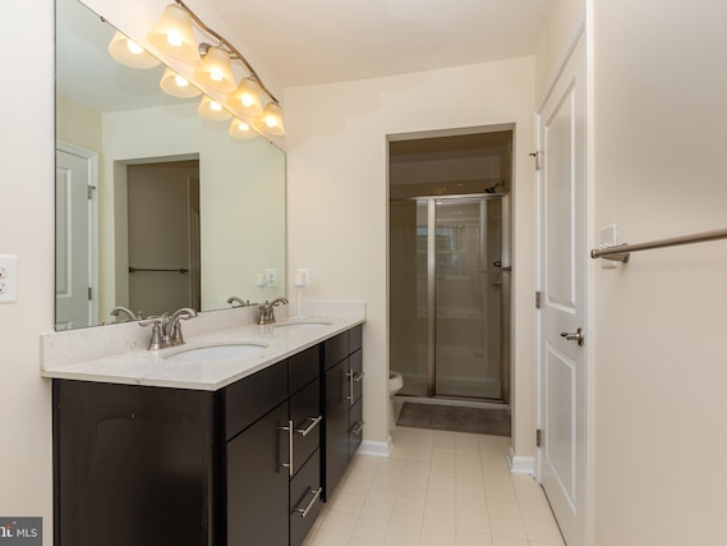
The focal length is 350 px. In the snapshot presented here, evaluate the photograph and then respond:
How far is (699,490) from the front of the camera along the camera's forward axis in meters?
0.67

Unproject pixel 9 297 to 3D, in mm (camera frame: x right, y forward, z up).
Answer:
(-905, 899, -62)

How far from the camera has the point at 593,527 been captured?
3.91 ft

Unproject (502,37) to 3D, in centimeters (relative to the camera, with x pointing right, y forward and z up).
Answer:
(73, 185, 123)

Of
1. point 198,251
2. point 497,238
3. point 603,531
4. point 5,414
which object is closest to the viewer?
point 5,414

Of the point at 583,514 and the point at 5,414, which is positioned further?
the point at 583,514

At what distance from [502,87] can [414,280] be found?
193 cm

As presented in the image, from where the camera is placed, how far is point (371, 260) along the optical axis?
2.21 m

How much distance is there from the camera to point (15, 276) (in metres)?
0.92

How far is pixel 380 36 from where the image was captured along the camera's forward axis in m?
1.84

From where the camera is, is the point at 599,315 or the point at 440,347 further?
the point at 440,347

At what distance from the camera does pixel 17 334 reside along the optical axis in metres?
0.92

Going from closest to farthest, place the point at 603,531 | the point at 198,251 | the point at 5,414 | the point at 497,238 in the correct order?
the point at 5,414
the point at 603,531
the point at 198,251
the point at 497,238

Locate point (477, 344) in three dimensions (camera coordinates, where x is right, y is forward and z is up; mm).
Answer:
(1110, 3439, -699)

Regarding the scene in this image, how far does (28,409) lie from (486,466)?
83.0 inches

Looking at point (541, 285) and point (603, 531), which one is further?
point (541, 285)

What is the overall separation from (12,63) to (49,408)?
93 cm

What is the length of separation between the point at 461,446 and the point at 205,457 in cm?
190

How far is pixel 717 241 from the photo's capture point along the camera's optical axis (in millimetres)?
616

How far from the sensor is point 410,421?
9.02 ft

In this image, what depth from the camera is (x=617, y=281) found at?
1.02 metres

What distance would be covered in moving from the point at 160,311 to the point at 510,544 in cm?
172

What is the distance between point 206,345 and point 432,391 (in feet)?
8.19
